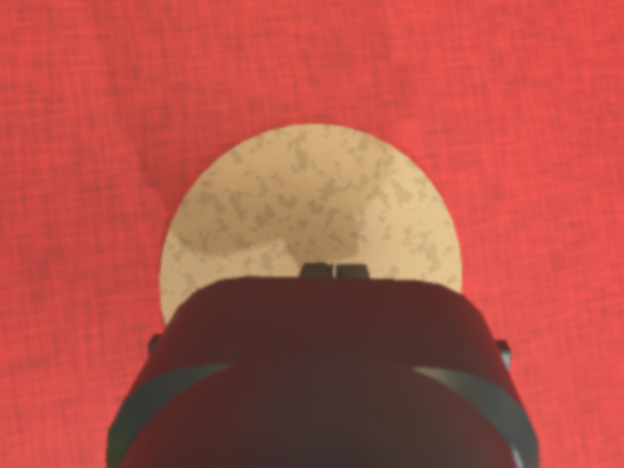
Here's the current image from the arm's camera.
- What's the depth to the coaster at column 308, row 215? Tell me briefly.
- 18.8 cm, roughly.
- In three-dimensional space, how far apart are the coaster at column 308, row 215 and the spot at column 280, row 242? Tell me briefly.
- It comes to 1.3 cm.
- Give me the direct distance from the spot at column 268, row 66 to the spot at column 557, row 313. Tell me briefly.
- Roughly 13.9 cm in a straight line.
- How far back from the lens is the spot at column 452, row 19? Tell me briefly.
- Its depth is about 20.2 cm.
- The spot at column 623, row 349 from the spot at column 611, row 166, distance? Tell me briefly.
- They're about 7.1 cm apart.
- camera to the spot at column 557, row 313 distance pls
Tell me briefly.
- The camera is 20.9 cm from the spot at column 557, row 313.
